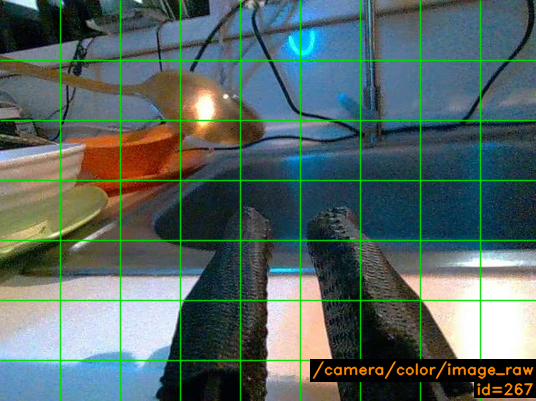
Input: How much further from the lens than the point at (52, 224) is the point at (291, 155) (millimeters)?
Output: 266 mm.
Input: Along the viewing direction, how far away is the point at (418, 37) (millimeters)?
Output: 515 mm.
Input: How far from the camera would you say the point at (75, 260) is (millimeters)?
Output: 229 mm.
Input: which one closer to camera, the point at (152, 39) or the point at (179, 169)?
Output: The point at (179, 169).
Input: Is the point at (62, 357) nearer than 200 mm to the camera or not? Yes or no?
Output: Yes.
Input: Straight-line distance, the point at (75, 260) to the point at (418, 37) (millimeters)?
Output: 548 mm.
